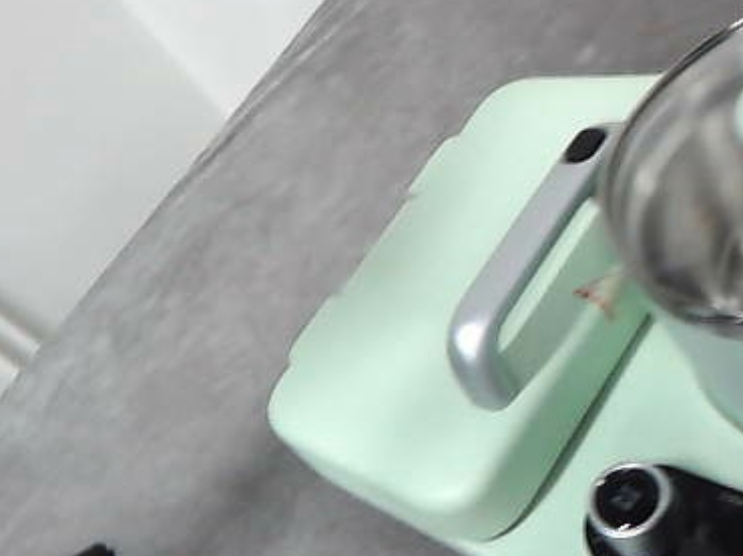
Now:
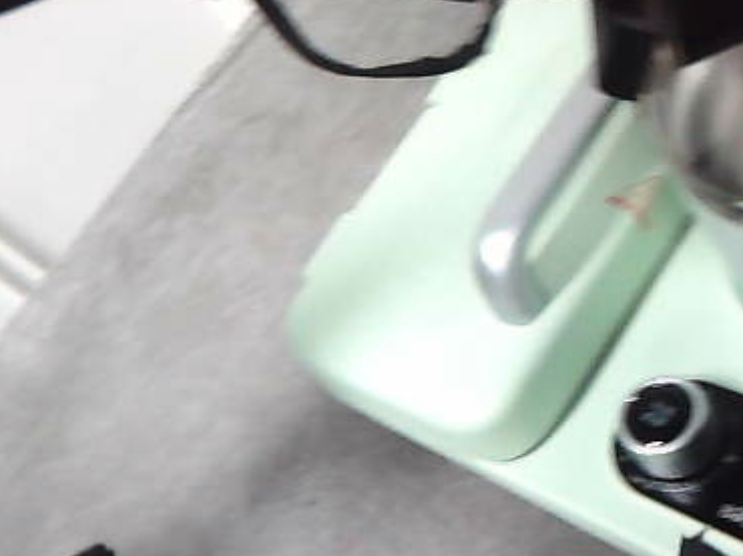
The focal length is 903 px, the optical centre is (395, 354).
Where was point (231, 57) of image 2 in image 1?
[222, 145]
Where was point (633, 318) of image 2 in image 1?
[603, 403]
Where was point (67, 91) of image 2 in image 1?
[65, 165]
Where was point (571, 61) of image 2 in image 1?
[542, 157]
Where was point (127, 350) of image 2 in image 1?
[119, 424]
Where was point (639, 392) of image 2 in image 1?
[608, 476]
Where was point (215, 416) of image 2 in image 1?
[204, 491]
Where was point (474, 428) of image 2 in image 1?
[452, 508]
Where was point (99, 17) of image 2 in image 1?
[97, 94]
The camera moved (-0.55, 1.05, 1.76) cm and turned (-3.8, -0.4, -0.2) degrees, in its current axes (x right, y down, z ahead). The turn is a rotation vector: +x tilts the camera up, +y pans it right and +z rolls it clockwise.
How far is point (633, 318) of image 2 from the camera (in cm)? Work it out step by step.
Same point in image 1: (603, 403)
Lens distortion: small
With the camera's turn undone = (603, 403) rotated by (3.8, 0.4, 0.2) degrees = (609, 344)
Disparity in y = 344 - 318 = 26 px
Pixels from centre = 344 - 354 = -10 px
Depth = (focal length * move down - pixels from centre * move ahead) / disparity = (903 * 1.05 - (-10) * 1.76) / 26 = (948.15 - (-17.6)) / 26 = 965.75 / 26 = 37.1 cm
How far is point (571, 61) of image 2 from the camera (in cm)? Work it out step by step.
Same point in image 1: (542, 157)
Lens distortion: small
With the camera's turn undone = (542, 157) rotated by (3.8, 0.4, 0.2) degrees = (552, 94)
Disparity in y = 94 - 61 = 33 px
Pixels from centre = 94 - 354 = -260 px
Depth = (focal length * move down - pixels from centre * move ahead) / disparity = (903 * 1.05 - (-260) * 1.76) / 33 = (948.15 - (-457.6)) / 33 = 1405.75 / 33 = 42.6 cm
